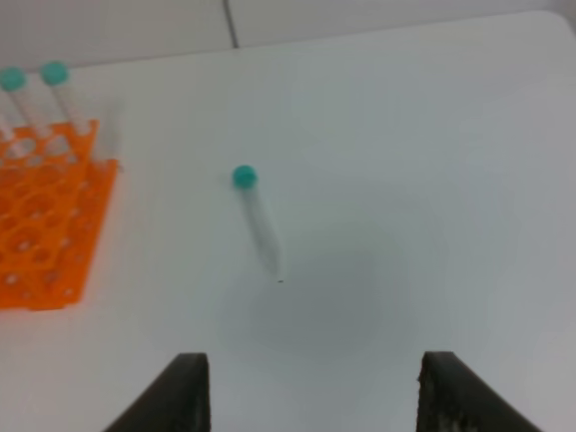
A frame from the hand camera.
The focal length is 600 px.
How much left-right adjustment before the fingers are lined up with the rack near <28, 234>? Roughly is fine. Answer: 0.20 metres to the left, roughly.
